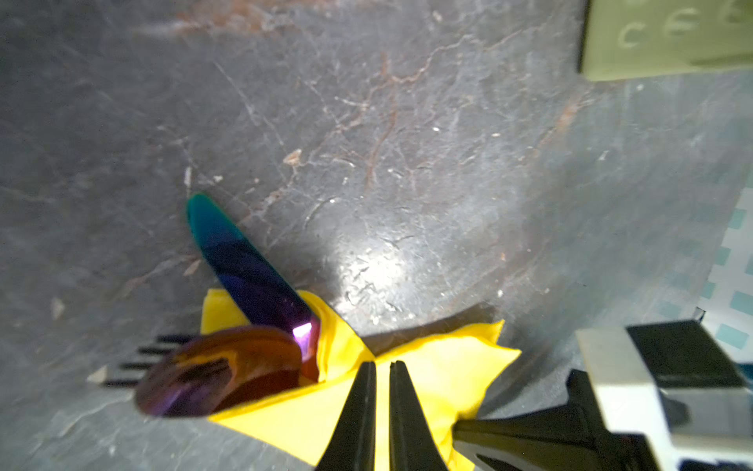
est. length of the knife: 6.6 centimeters
closer to viewer the knife vs the green basket: the knife
the knife at column 244, row 265 / the green basket at column 652, row 40 distance: 18.7 centimeters
